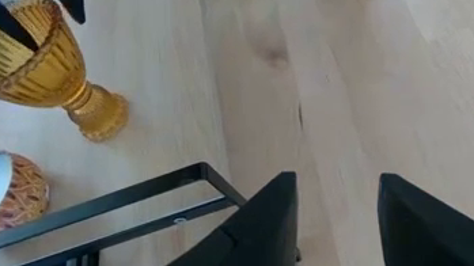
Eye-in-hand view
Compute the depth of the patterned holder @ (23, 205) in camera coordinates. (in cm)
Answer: Roughly 27.3 cm.
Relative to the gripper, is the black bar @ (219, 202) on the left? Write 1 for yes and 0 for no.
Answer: 1
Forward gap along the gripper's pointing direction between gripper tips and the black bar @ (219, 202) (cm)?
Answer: Roughly 13.4 cm.
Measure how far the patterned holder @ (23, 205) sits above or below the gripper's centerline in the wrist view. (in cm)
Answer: 9.2 cm down.
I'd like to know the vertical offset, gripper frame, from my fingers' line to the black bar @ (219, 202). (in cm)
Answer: 8.5 cm down.
